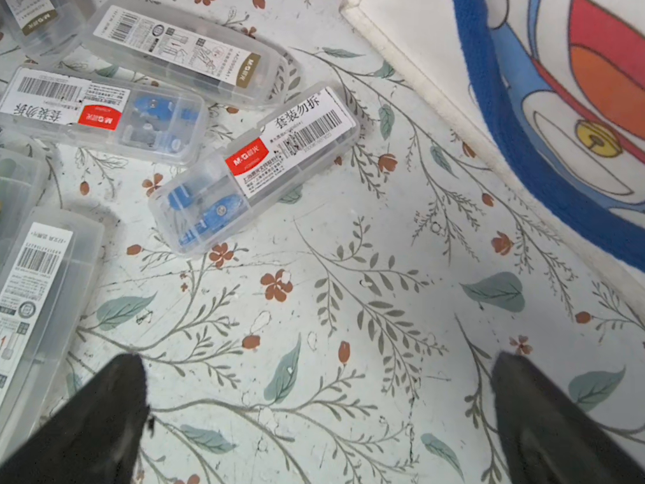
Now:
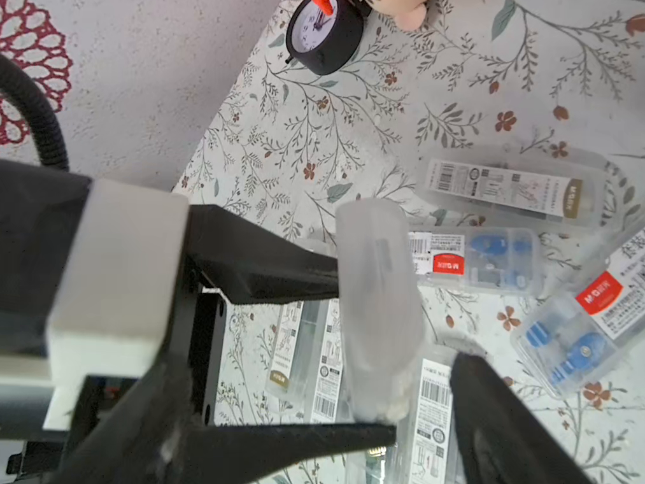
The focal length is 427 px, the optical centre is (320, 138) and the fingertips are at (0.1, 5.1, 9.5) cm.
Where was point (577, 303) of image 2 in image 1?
[225, 165]
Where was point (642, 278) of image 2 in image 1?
[285, 146]
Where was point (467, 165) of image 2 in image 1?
[153, 20]
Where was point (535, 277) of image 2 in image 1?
[193, 143]
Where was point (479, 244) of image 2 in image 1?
[143, 103]
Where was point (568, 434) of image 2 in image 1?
[184, 295]
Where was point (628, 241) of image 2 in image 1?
[283, 114]
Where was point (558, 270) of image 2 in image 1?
[217, 142]
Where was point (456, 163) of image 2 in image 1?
[140, 16]
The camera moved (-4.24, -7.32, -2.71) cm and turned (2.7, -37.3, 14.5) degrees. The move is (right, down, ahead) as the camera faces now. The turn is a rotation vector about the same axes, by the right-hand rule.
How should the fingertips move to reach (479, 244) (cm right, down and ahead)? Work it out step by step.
In image 1: (143, 103)
Lens distortion: small, but non-square pixels can throw off triangulation
Estimated depth ≈ 30.6 cm
Right of the camera ≈ 11.4 cm
Down from the camera ≈ 7.1 cm
Offset = (right, down, depth) - fingertips = (11.4, 7.1, 30.6) - (0.1, 5.1, 9.5) = (11.3, 2.0, 21.1) cm
If I closed now, would that point be between the fingertips? no
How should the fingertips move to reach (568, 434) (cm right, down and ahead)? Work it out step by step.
In image 1: (184, 295)
Lens distortion: small, but non-square pixels can throw off triangulation
Estimated depth ≈ 25.2 cm
Right of the camera ≈ 14.6 cm
Down from the camera ≈ 16.3 cm
Offset = (right, down, depth) - fingertips = (14.6, 16.3, 25.2) - (0.1, 5.1, 9.5) = (14.5, 11.2, 15.7) cm
If I closed now, would that point be between the fingertips? no
